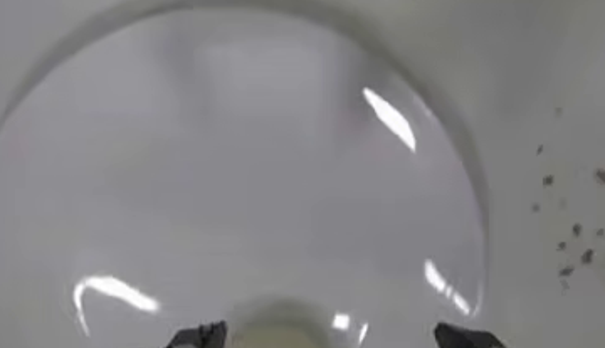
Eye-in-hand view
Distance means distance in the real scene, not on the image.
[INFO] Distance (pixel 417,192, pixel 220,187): 12.7 cm
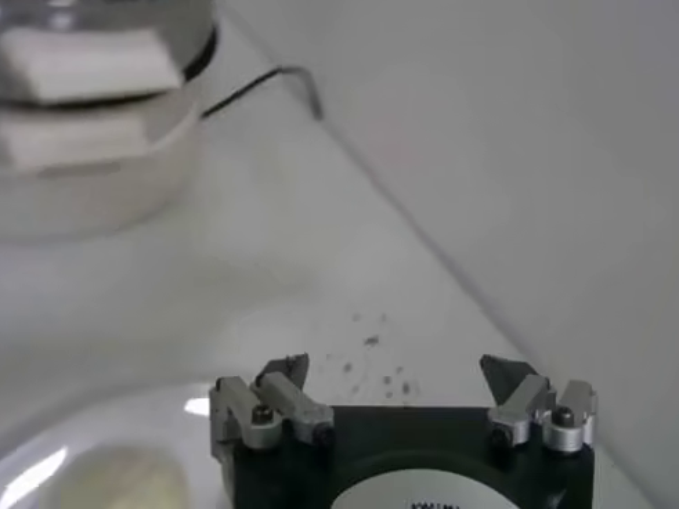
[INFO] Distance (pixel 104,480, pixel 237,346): 13.6 cm
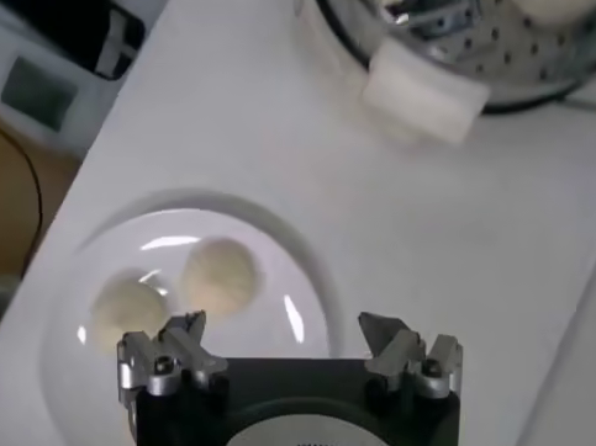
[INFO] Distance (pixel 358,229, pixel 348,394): 34.7 cm
